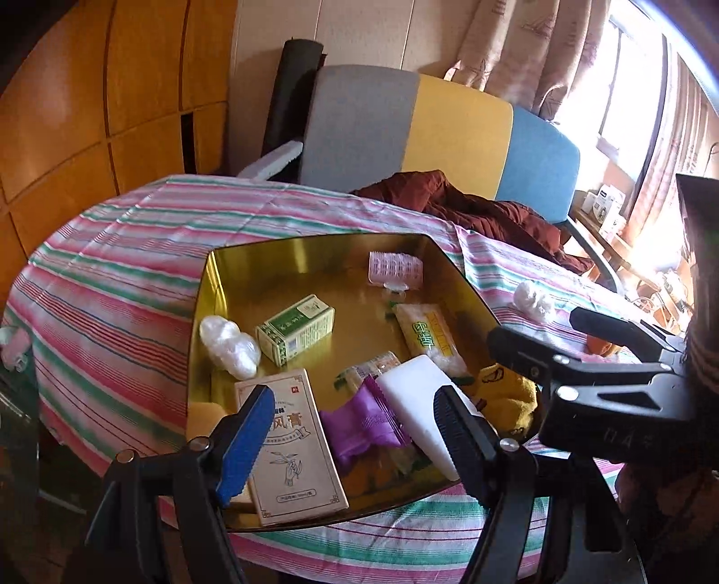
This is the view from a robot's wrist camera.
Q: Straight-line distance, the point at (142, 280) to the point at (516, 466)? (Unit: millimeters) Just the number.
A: 423
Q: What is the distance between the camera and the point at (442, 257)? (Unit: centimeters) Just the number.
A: 31.7
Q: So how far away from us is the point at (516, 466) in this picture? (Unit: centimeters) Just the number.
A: 6.1
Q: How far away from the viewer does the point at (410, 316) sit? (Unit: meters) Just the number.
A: 0.281
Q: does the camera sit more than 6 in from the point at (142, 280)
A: Yes
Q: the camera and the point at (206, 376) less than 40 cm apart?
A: Yes
